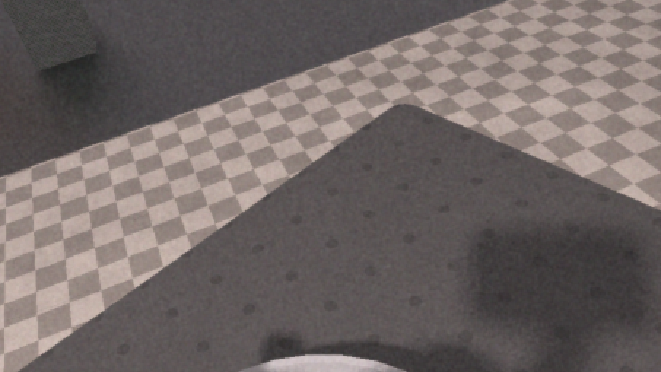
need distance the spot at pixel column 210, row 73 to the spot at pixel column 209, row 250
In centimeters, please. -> around 178.4 cm
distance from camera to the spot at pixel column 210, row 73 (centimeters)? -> around 203.5 cm
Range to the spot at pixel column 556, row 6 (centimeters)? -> around 50.0 cm
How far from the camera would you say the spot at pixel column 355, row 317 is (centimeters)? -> around 29.2 cm
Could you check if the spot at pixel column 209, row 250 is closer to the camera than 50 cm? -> yep
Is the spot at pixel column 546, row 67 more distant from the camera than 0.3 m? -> yep
